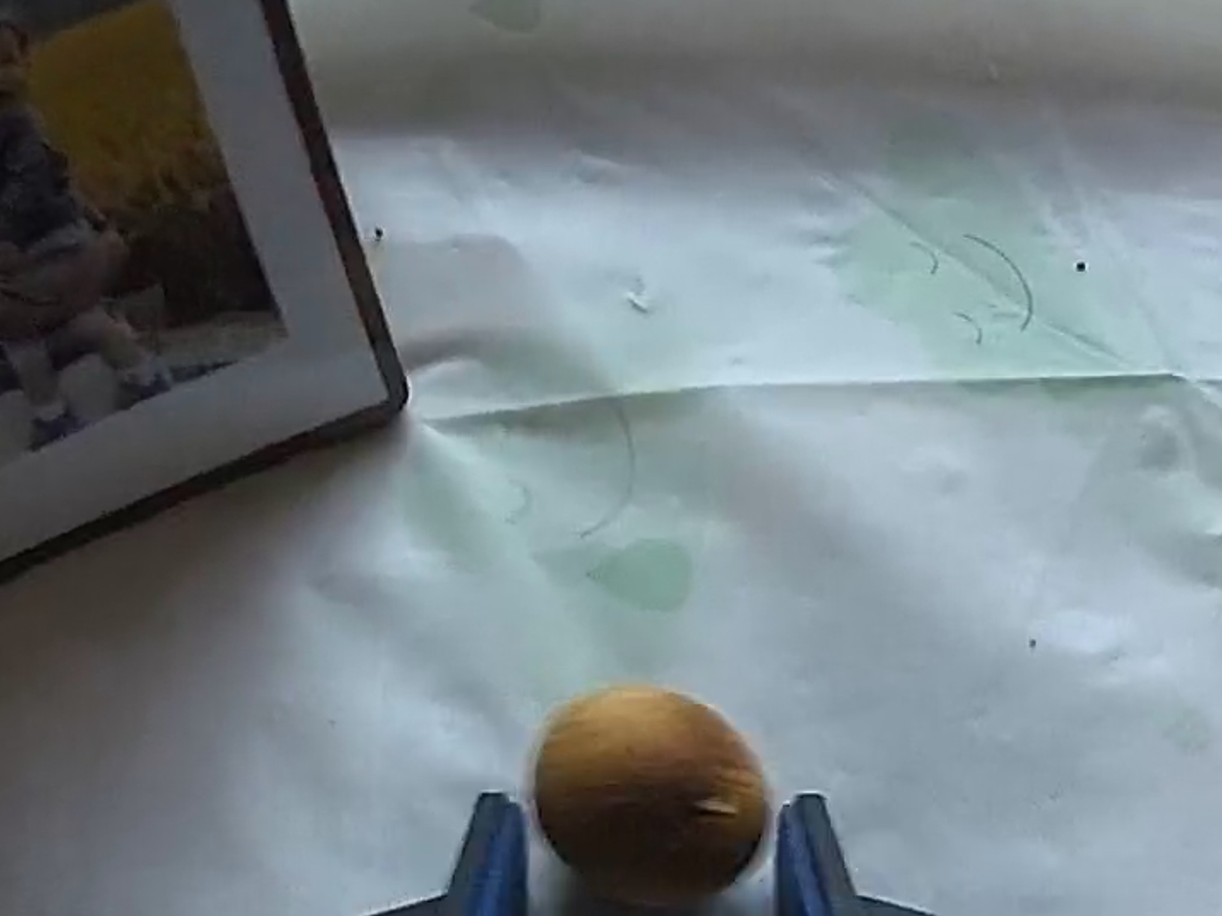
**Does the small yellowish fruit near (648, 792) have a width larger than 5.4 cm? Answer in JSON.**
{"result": false}

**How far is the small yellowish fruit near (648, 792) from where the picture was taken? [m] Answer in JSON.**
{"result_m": 0.11}

